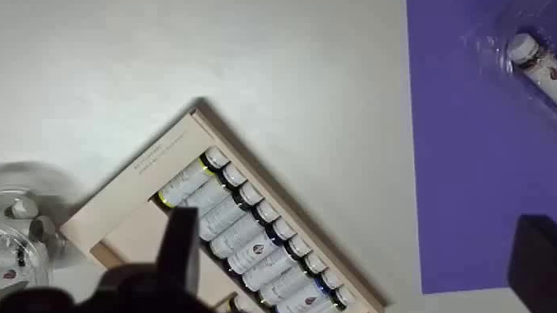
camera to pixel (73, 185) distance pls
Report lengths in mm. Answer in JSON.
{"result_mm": 564}
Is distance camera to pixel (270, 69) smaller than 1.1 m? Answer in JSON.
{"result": true}
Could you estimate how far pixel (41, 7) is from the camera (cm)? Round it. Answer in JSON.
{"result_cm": 50}
